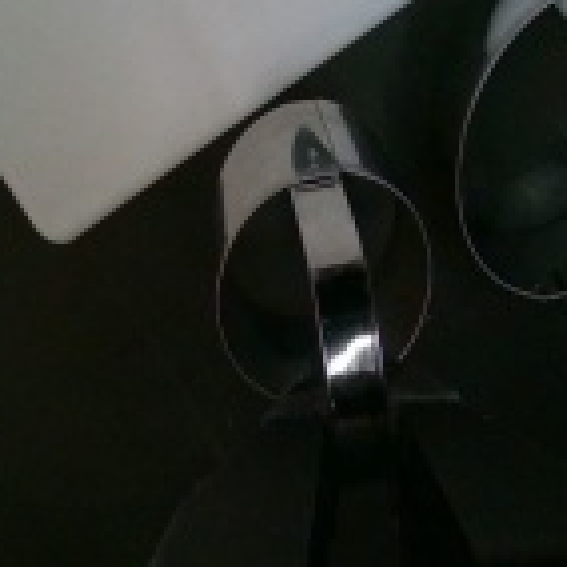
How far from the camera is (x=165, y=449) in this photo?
0.251 meters

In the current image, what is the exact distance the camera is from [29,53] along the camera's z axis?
19.0 centimetres

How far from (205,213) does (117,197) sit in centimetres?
2.8

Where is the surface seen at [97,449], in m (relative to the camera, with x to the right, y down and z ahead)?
(-0.072, 0.048, 0.248)

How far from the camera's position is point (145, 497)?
0.260 metres

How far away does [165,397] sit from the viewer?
0.241 metres

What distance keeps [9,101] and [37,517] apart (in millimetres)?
130

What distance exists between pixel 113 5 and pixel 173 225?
2.17 inches

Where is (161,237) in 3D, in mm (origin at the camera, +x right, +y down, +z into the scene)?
(-41, -12, 216)

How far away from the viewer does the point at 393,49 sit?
19.8 centimetres

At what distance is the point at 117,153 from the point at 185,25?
1.50 inches

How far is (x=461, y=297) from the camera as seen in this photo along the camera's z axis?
0.235 m

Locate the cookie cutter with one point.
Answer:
(333, 285)

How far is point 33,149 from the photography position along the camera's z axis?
200mm

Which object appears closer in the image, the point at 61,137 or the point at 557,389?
the point at 61,137

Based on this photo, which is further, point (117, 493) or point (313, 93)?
point (117, 493)

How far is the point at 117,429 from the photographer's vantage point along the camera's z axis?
0.803 feet
